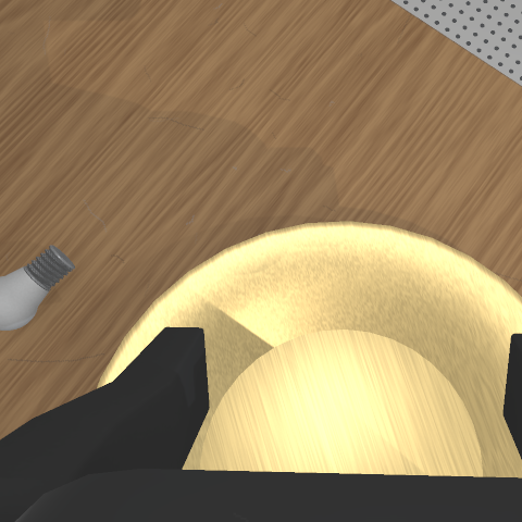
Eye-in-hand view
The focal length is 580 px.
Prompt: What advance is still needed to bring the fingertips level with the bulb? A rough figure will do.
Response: 10 centimetres.

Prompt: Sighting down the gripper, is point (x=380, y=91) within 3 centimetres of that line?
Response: No.

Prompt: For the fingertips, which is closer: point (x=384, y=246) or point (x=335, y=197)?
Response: Point (x=384, y=246).

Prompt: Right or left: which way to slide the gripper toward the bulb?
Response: Left.

